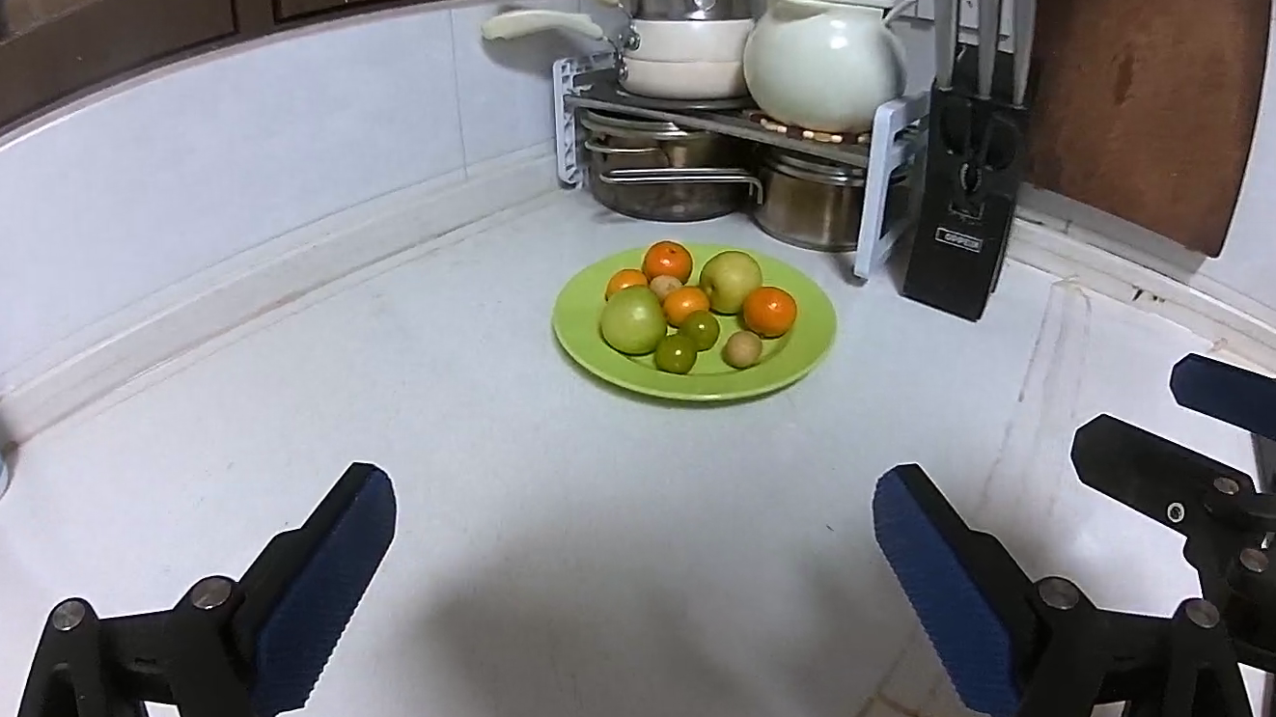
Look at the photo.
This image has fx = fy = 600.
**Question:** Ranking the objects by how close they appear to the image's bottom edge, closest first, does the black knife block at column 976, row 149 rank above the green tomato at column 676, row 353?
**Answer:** no

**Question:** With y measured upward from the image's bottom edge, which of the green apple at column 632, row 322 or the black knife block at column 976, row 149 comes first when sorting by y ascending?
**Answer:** the green apple

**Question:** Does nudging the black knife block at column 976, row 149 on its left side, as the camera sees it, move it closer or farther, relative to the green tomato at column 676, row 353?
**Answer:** farther

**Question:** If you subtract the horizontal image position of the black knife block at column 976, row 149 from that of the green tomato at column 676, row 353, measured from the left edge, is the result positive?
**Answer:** no

